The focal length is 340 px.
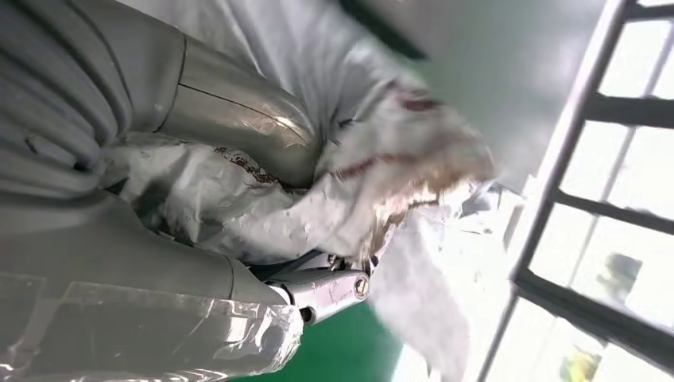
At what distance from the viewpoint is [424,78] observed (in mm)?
344
